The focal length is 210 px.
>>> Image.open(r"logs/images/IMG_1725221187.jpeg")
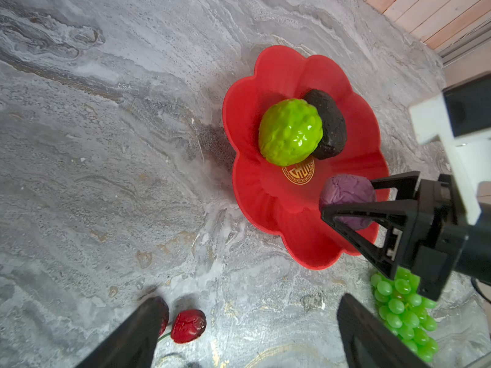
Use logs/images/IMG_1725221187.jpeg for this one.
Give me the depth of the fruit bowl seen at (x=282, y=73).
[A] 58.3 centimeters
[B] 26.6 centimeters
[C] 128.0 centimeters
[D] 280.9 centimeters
[B] 26.6 centimeters
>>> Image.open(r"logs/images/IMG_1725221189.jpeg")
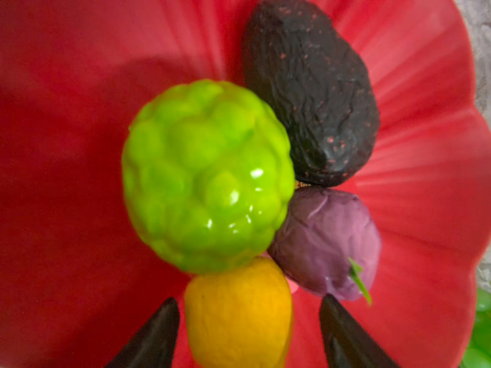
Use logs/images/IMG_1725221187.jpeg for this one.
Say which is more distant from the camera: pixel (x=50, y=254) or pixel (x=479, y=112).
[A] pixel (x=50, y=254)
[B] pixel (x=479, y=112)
[A] pixel (x=50, y=254)
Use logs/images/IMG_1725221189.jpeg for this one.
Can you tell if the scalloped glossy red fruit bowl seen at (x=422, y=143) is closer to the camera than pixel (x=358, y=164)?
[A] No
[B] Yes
[A] No
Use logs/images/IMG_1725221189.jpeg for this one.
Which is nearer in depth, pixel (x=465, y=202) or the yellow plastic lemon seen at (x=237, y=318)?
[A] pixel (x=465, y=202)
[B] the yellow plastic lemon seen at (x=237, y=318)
[B] the yellow plastic lemon seen at (x=237, y=318)
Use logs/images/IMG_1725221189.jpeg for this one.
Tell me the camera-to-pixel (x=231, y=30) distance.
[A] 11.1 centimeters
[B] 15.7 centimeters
[A] 11.1 centimeters
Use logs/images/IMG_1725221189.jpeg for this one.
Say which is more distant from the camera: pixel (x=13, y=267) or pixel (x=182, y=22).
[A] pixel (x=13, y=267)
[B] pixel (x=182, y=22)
[B] pixel (x=182, y=22)
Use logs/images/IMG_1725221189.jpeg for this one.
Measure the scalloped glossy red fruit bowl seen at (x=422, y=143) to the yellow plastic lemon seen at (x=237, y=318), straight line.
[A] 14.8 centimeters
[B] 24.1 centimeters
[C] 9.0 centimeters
[A] 14.8 centimeters
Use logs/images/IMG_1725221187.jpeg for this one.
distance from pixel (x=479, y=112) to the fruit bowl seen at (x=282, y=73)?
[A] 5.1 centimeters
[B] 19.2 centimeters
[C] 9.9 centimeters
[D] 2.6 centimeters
[B] 19.2 centimeters
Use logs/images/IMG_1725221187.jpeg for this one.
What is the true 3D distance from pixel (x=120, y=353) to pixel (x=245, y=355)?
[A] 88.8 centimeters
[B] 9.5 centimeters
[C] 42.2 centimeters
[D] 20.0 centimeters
[D] 20.0 centimeters
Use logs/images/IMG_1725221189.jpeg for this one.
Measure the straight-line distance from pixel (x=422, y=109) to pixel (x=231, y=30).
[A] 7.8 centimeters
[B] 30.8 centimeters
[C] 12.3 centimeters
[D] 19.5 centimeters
[C] 12.3 centimeters
